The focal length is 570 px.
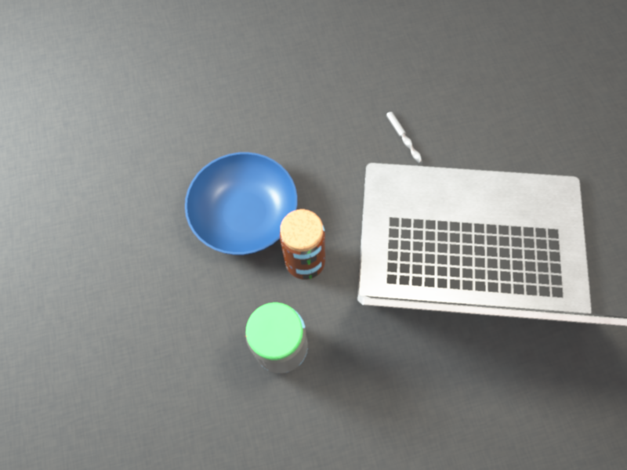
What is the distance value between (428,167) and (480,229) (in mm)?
134

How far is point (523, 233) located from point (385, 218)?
0.216 metres

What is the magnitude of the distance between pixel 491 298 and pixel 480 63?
0.441 metres

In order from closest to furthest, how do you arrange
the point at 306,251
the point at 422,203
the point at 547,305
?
1. the point at 306,251
2. the point at 547,305
3. the point at 422,203

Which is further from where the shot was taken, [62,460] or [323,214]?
[323,214]

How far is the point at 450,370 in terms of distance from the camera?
0.829 m

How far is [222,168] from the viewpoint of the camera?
0.931 m

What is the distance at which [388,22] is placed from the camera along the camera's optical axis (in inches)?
42.10

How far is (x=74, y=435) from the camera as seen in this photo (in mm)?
808

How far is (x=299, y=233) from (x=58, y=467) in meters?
0.467

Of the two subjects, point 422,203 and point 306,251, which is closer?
point 306,251

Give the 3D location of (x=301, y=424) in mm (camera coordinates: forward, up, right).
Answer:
(806, -268, -17)

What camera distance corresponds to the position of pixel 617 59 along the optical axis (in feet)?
3.364

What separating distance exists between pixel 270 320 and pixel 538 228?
0.452 m

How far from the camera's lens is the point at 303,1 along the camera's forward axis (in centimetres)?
109.3

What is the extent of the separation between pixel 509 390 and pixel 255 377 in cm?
36.6

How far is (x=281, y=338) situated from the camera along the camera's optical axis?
0.738 m

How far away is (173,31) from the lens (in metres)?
1.074

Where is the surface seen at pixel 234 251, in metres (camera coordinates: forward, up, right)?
(0.877, -0.026, -0.121)

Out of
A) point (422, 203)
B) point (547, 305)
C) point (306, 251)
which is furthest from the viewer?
point (422, 203)

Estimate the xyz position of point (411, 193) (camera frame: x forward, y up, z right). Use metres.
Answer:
(0.923, 0.068, 0.158)

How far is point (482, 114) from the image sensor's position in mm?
989
